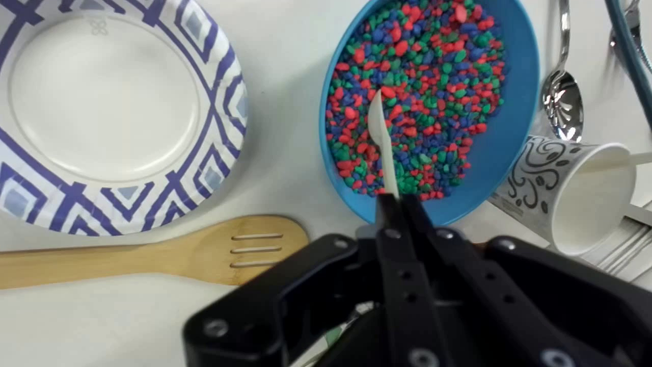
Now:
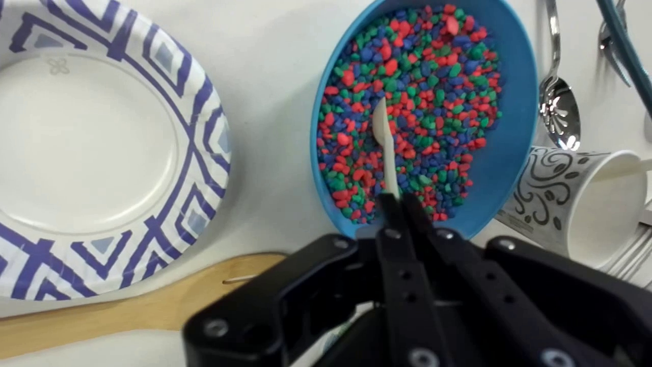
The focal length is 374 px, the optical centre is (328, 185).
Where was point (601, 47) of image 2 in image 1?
[611, 44]
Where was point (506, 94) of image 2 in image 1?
[508, 83]
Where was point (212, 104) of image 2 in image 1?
[233, 71]
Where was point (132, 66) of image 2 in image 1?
[163, 32]
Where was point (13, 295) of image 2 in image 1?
[51, 227]
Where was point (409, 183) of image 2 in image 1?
[409, 160]
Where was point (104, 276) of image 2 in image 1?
[128, 219]
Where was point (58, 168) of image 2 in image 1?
[93, 120]
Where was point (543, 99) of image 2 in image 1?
[548, 91]
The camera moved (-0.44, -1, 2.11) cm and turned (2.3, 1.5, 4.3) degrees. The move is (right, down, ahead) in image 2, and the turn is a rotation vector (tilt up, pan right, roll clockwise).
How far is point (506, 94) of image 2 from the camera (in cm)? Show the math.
In image 1: (508, 83)
Lens distortion: small
Corrected for the turn = (508, 83) rotated by (-2.3, -1.5, -4.3) degrees = (487, 88)
Parallax in x = 487 - 506 = -19 px
Pixels from centre = 487 - 328 = 159 px
Depth = (focal length * move right - pixels from centre * move ahead) / parallax = (374 * (-0.44) - 159 * 2.11) / (-19) = (-164.56 - 335.49) / (-19) = -500.05 / (-19) = 26.3 cm
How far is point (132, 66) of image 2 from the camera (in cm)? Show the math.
In image 1: (163, 32)
Lens distortion: small
Corrected for the turn = (163, 32) rotated by (-2.3, -1.5, -4.3) degrees = (143, 61)
Parallax in x = 143 - 132 = 11 px
Pixels from centre = 143 - 328 = -185 px
Depth = (focal length * move right - pixels from centre * move ahead) / parallax = (374 * (-0.44) - (-185) * 2.11) / 11 = (-164.56 - (-390.35)) / 11 = 225.79 / 11 = 20.5 cm
